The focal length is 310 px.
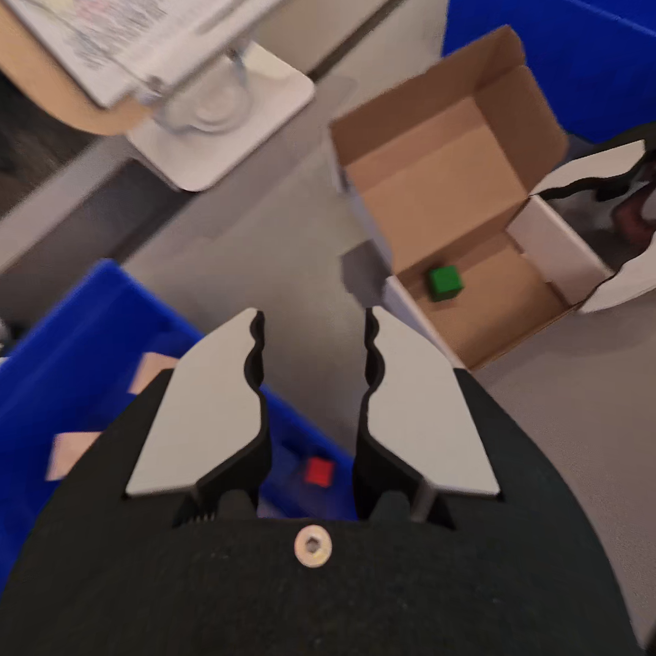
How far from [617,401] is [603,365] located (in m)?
0.03

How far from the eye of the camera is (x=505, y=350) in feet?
0.83

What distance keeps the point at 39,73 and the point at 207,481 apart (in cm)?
32.2

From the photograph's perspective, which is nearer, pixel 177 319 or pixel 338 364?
pixel 177 319

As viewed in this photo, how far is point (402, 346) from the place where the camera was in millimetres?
101

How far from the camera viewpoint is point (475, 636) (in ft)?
0.13

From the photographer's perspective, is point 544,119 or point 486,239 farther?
point 486,239

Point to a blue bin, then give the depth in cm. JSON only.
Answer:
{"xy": [32, 383], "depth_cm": 24.1}

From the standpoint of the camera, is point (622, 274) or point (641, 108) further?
point (641, 108)

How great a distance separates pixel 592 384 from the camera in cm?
28.6

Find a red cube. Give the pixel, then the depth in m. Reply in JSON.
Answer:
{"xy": [318, 470], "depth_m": 0.257}

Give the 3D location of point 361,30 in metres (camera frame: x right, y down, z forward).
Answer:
(0.045, -0.411, 0.435)

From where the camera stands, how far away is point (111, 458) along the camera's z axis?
64 millimetres

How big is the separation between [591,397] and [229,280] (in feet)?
1.22

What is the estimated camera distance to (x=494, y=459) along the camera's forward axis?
0.220 feet

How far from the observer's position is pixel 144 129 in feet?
1.34

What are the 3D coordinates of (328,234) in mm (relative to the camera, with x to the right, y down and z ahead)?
(0, -105, 349)

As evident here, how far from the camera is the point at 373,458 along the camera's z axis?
7.1cm

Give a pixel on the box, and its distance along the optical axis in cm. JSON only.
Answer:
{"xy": [438, 190], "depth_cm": 27.5}

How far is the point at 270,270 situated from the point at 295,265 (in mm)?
29
